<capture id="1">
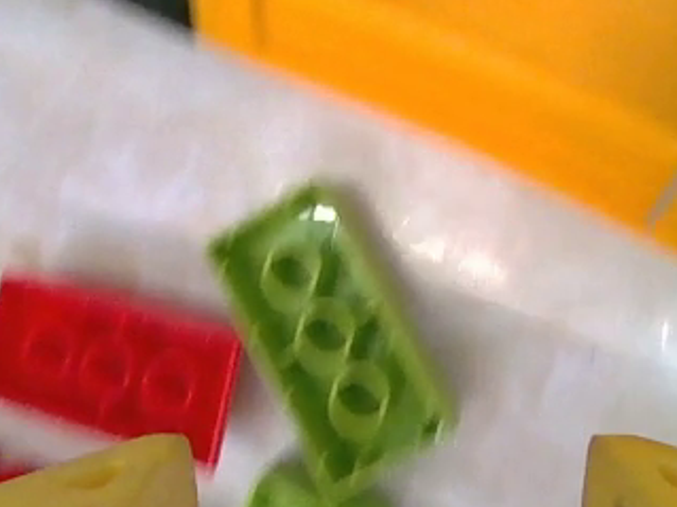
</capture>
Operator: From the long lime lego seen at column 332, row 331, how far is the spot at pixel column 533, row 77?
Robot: Approximately 75 mm.
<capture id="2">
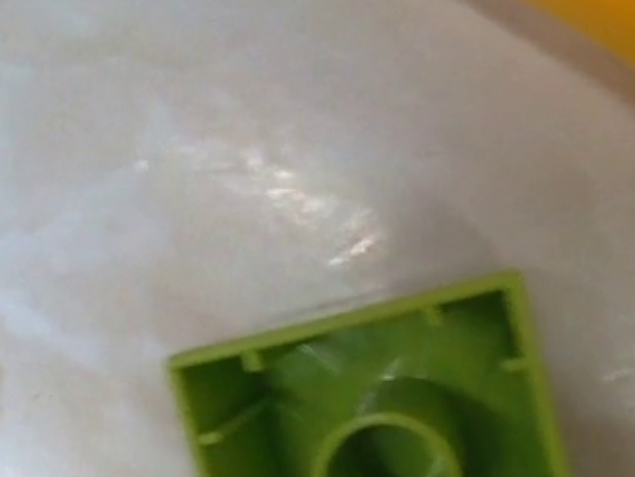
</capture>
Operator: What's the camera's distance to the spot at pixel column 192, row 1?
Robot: Roughly 96 mm.
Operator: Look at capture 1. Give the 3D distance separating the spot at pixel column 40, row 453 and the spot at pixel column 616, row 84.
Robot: roughly 177 mm
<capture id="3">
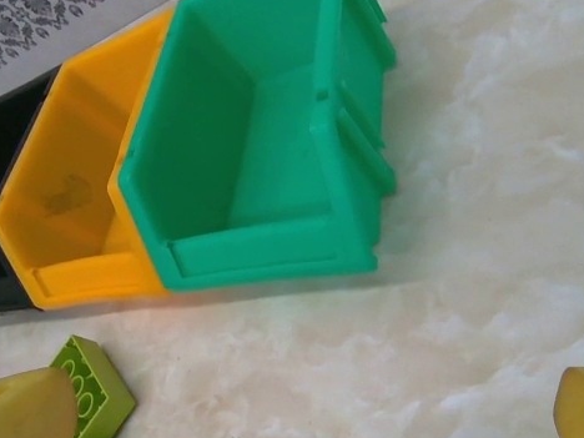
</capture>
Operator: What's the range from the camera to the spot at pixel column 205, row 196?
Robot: The spot at pixel column 205, row 196 sits about 292 mm away.
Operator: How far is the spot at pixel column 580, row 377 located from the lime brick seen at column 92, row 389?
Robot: They're about 269 mm apart.
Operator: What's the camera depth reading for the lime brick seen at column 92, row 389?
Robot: About 286 mm from the camera.
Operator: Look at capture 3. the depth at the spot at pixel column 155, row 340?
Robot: The spot at pixel column 155, row 340 sits about 304 mm away.
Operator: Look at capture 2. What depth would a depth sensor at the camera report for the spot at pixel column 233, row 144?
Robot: Looks like 95 mm.
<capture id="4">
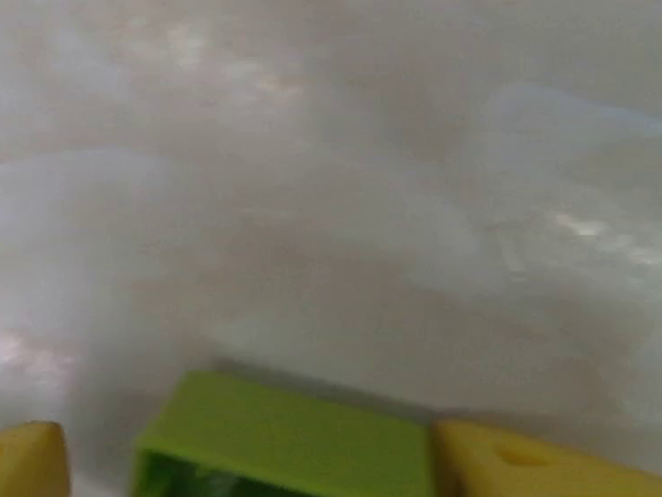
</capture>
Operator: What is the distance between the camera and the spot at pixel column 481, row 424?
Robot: The camera is 94 mm from the spot at pixel column 481, row 424.
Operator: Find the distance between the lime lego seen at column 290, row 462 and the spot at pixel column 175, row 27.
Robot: It comes to 54 mm.
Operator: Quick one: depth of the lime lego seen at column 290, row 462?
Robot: About 76 mm from the camera.
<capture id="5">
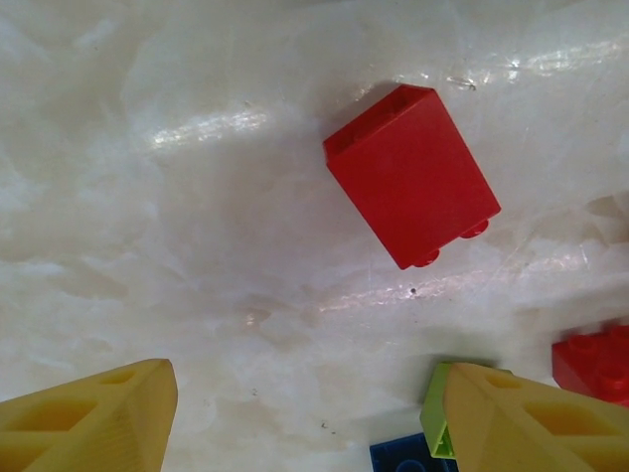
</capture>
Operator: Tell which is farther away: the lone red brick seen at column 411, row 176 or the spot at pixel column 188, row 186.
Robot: The spot at pixel column 188, row 186 is more distant.
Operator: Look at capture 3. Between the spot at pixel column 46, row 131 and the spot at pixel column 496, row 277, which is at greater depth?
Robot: It would be the spot at pixel column 46, row 131.
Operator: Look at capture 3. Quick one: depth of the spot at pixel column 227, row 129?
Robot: I'd say 321 mm.
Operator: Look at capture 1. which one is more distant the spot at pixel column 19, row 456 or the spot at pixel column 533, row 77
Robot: The spot at pixel column 19, row 456, I'd say.
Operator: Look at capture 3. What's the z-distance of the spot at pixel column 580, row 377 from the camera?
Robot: Roughly 84 mm from the viewpoint.
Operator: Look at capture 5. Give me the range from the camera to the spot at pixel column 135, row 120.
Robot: Around 125 mm.
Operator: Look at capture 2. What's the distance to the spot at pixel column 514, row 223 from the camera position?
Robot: It's 88 mm away.
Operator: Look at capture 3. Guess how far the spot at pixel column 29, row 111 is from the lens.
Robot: The depth is 420 mm.
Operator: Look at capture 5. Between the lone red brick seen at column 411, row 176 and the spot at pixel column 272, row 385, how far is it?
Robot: Around 114 mm, point to point.
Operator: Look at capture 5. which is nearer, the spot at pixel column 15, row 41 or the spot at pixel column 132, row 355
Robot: The spot at pixel column 15, row 41, I think.
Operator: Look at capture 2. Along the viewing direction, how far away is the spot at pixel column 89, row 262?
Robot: I'd say 99 mm.
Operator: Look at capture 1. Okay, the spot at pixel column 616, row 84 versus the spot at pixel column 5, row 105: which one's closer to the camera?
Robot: The spot at pixel column 616, row 84, by the look of it.
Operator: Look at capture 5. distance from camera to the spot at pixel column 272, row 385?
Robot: I'd estimate 169 mm.
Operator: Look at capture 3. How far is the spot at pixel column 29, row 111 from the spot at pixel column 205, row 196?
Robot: About 227 mm, straight-line.
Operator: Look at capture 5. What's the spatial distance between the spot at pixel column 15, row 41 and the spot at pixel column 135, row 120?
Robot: About 40 mm apart.
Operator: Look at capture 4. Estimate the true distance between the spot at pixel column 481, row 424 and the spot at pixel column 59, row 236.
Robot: Around 61 mm, point to point.
